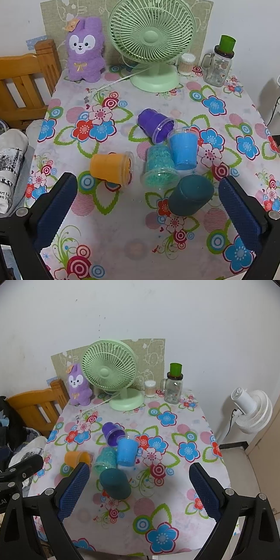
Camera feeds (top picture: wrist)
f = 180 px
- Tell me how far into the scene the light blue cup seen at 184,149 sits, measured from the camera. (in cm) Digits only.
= 38.9
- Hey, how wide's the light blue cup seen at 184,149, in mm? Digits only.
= 64
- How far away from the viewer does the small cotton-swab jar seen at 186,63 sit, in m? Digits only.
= 0.622
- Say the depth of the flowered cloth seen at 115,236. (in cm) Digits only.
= 30.9
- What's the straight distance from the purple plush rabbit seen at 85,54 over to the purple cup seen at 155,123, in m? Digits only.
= 0.329
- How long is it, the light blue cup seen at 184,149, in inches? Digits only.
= 3.5
